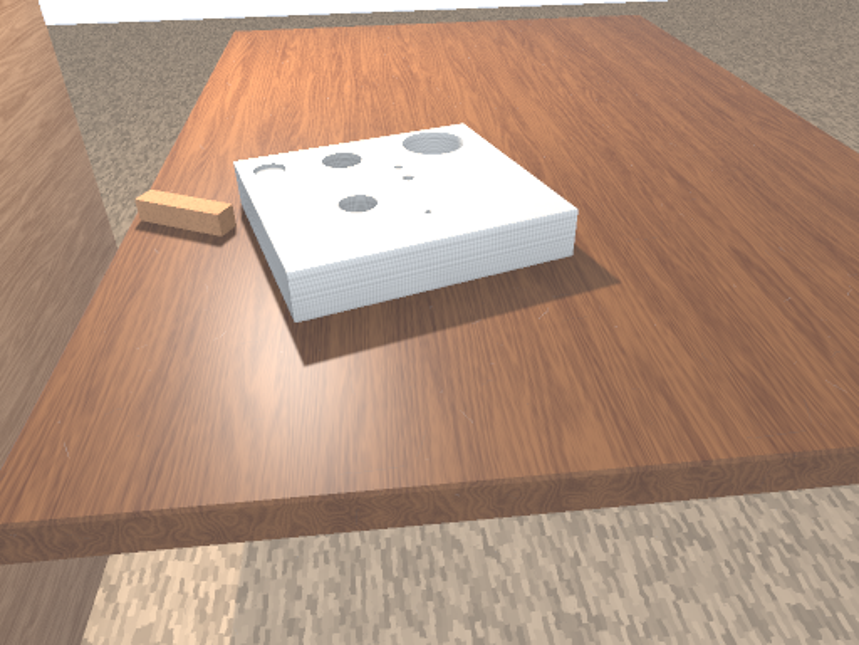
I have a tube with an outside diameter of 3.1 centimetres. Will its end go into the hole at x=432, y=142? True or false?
True
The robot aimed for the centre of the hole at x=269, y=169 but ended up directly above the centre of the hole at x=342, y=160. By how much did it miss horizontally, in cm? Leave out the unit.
6.0
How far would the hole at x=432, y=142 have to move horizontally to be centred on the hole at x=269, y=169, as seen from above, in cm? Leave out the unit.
14.4
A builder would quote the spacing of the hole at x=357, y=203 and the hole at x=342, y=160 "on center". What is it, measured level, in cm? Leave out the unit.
8.5
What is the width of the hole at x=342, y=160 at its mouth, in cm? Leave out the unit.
3.4
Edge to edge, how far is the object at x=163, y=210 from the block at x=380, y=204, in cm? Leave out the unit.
1.1
